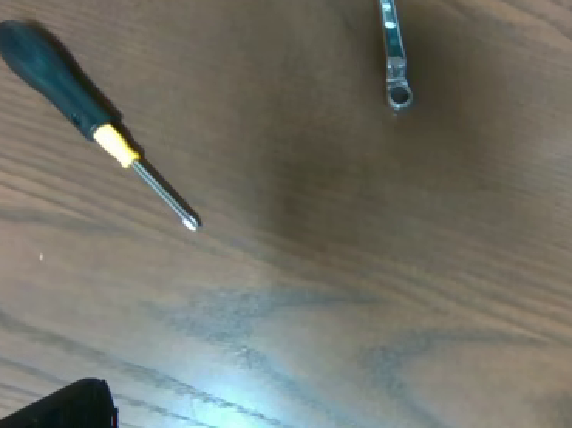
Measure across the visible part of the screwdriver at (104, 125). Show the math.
True span ≈ 14.7 cm
Edges: (2, 23), (199, 219)
Apparent span = sqrt((199 - 2)^2 + (219 - 23)^2) = 278 px
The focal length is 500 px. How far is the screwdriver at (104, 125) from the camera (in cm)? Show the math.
Distance from the camera = focal length * true span / apparent span = 500 * 14.7 / 278 = 26.4 cm
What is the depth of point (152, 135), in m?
0.282
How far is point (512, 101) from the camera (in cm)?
30.9
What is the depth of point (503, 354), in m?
0.294
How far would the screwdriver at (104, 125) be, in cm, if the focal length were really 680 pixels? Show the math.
Distance from the camera = focal length * true span / apparent span = 680 * 14.7 / 278 = 36.0 cm
